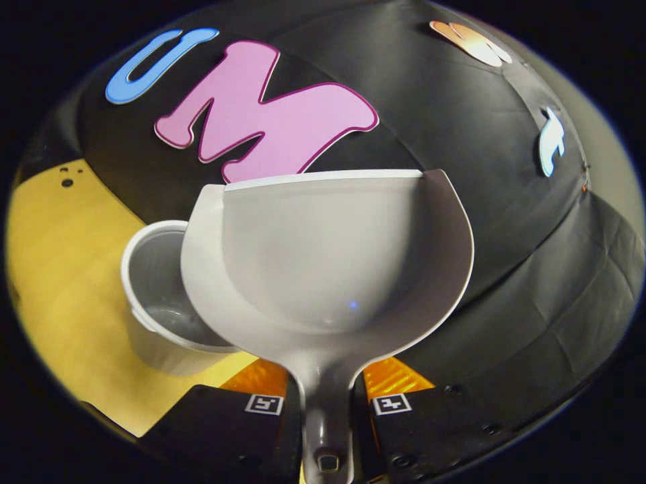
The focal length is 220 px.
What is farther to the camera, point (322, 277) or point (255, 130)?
point (255, 130)

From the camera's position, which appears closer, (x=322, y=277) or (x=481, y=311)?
(x=322, y=277)

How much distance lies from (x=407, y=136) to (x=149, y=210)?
57.7cm

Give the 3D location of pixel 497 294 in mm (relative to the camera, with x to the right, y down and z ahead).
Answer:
(624, 206, 559)

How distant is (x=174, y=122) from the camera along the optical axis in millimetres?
272

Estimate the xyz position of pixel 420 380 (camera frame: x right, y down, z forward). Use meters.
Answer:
(0.046, 0.074, 0.073)

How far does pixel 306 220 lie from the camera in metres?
0.153

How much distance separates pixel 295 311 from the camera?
13.9 cm

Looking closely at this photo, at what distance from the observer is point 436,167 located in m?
0.339

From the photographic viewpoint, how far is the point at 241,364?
378 mm

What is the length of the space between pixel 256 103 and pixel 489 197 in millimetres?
515

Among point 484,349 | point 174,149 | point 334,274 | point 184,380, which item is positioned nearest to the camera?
point 334,274

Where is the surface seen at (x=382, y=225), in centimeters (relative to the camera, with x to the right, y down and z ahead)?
(4.2, -1.3, 14.8)

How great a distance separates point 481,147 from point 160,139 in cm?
65.2

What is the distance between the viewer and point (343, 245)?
5.79 inches

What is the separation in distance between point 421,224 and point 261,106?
322 mm

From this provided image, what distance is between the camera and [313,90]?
26.4 cm

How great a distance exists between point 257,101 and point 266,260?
12.33 inches

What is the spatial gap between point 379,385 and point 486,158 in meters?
0.483

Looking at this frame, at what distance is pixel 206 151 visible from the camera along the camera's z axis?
0.321m

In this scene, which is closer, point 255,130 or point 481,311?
point 255,130

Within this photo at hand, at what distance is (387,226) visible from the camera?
0.484 feet

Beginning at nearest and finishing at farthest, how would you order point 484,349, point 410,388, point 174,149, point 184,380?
point 410,388, point 184,380, point 174,149, point 484,349
